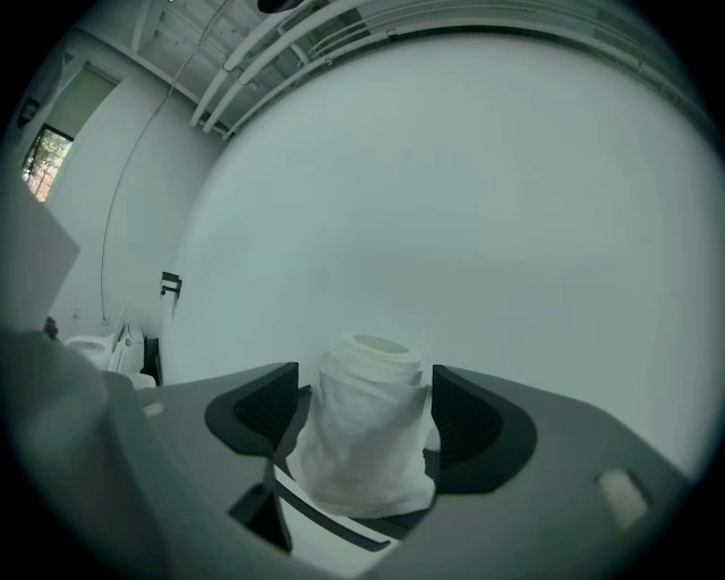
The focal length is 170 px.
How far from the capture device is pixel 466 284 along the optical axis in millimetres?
141

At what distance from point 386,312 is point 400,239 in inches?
3.09

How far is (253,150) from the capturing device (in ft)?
1.817

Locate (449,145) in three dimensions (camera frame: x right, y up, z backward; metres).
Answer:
(0.115, 0.189, -0.175)

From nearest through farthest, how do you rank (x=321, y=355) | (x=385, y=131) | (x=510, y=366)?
1. (x=510, y=366)
2. (x=321, y=355)
3. (x=385, y=131)

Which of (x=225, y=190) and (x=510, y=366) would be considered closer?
(x=510, y=366)

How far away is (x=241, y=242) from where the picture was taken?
340 mm

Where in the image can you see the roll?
(369, 425)

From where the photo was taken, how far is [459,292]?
14.2cm

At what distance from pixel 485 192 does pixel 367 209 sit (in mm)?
139

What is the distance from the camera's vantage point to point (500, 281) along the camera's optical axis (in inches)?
5.03

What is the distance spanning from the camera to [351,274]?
0.638 ft

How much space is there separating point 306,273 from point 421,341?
0.167m

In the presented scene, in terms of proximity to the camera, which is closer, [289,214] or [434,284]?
[434,284]

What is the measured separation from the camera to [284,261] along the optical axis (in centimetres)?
25.2

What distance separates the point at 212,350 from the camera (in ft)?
1.035

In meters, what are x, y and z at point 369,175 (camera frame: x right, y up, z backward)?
(0.010, 0.160, -0.218)

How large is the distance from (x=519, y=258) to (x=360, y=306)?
0.534ft
